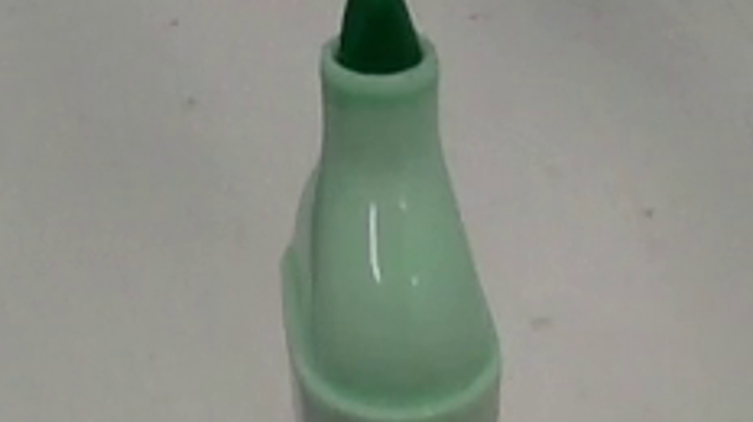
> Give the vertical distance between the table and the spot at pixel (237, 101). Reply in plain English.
It's 0.0 centimeters up.
